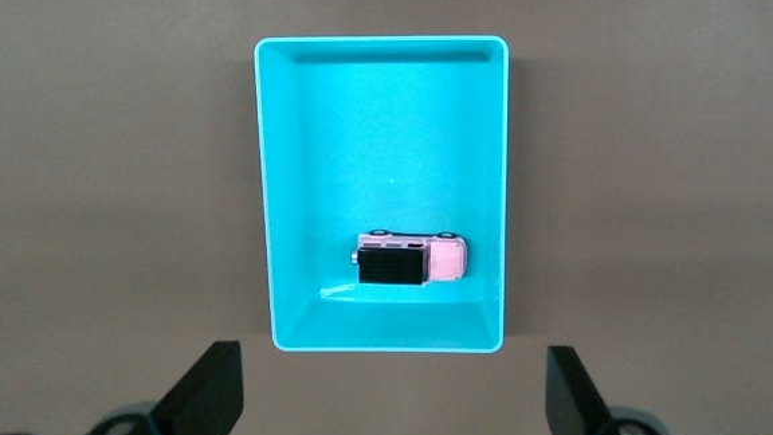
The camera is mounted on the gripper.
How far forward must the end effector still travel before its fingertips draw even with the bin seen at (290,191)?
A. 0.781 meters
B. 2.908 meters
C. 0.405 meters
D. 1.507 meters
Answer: C. 0.405 meters
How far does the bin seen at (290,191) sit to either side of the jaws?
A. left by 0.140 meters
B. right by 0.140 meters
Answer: A. left by 0.140 meters
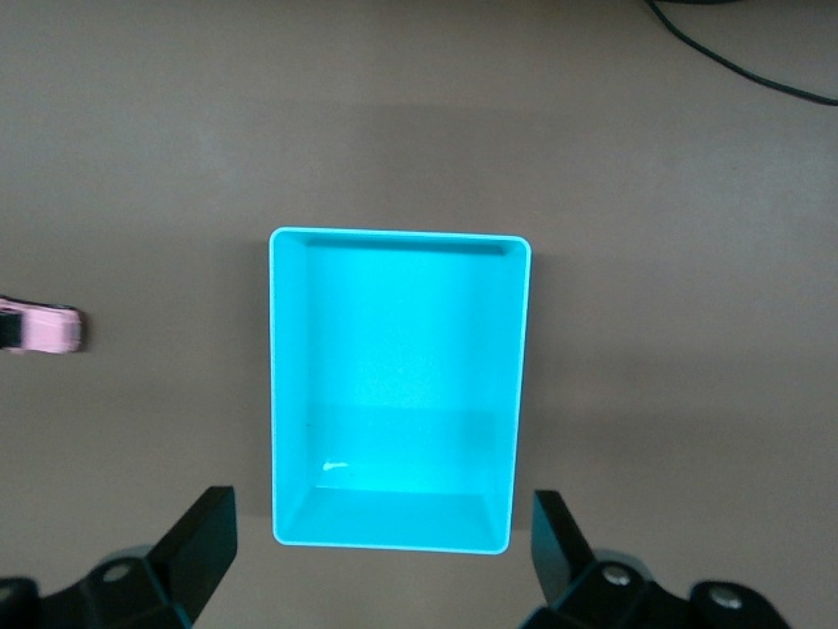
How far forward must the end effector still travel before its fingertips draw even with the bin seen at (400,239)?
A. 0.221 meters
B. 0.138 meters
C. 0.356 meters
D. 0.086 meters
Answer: C. 0.356 meters
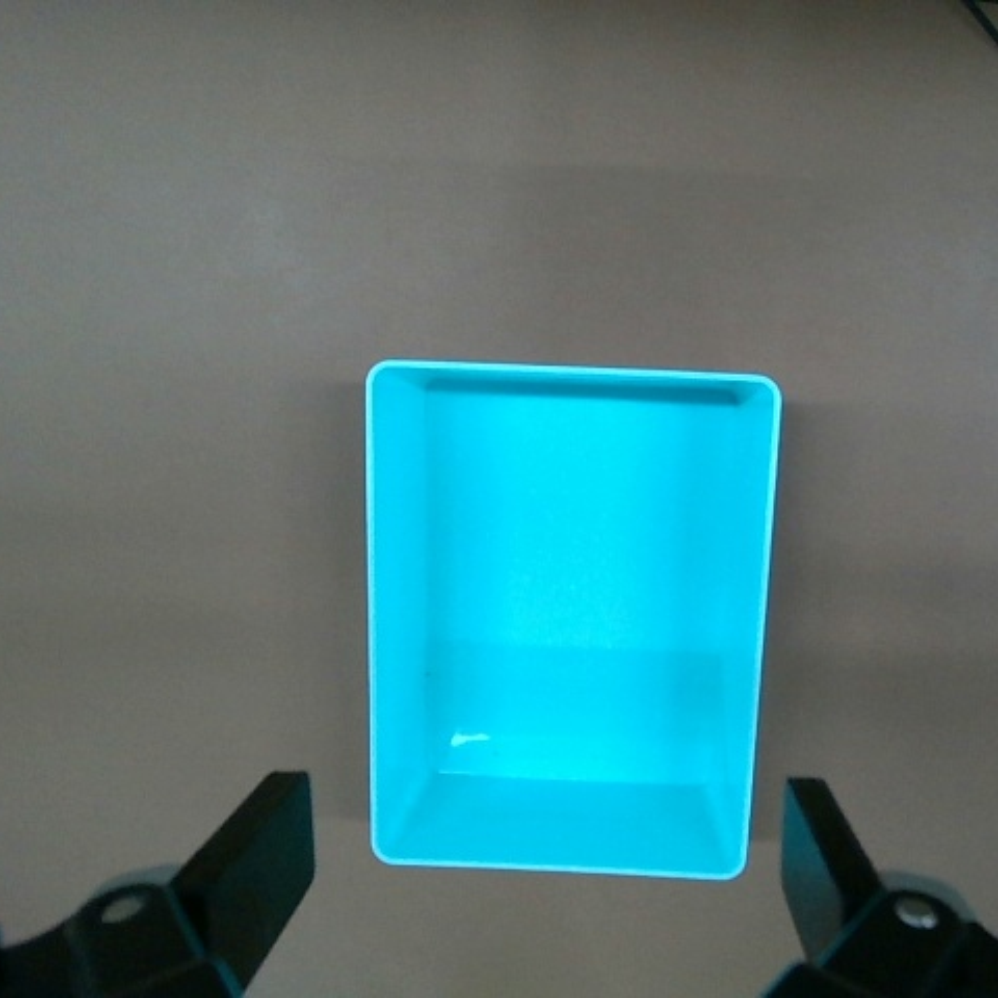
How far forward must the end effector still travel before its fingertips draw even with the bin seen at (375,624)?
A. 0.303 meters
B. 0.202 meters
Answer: A. 0.303 meters
